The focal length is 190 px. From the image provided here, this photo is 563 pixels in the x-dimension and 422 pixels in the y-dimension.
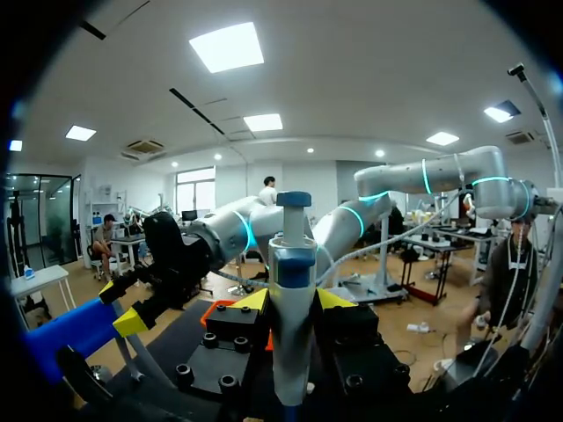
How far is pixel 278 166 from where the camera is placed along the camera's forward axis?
204.96 inches

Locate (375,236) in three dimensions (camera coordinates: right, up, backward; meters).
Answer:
(2.039, -0.382, -4.183)

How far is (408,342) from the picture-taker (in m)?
1.128

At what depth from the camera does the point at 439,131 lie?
8.237ft

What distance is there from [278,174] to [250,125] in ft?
7.825

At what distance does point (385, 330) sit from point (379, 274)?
94.4cm

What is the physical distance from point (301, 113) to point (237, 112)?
1007 millimetres

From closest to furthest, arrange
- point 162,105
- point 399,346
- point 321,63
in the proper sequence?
point 399,346 → point 321,63 → point 162,105

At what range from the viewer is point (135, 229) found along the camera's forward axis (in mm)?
2467

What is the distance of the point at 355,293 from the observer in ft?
6.804

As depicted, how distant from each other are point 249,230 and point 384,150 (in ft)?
15.789

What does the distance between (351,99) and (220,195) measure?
4552 mm

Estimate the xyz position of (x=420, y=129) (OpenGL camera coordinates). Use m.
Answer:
(2.518, 1.766, -2.675)

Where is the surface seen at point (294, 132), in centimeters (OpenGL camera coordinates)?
(7.4, 177.6, -348.0)

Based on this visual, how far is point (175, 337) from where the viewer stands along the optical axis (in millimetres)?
429

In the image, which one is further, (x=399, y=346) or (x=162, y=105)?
(x=162, y=105)

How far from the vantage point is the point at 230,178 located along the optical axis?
17.645ft

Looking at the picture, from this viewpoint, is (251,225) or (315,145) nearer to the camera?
(251,225)

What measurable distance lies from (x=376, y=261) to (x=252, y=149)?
12.299ft

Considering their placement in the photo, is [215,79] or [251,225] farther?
[215,79]

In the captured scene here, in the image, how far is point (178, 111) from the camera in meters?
2.025

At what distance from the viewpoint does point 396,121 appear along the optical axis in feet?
8.538

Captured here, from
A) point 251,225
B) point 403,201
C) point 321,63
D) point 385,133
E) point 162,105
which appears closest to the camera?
point 251,225
